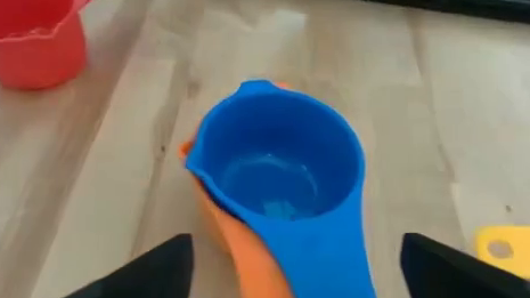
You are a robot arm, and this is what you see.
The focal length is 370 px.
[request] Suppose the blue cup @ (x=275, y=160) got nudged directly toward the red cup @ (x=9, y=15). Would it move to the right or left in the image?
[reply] left
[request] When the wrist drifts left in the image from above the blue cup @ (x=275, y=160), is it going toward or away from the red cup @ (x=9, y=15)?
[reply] toward
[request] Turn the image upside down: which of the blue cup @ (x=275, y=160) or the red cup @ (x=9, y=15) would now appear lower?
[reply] the red cup
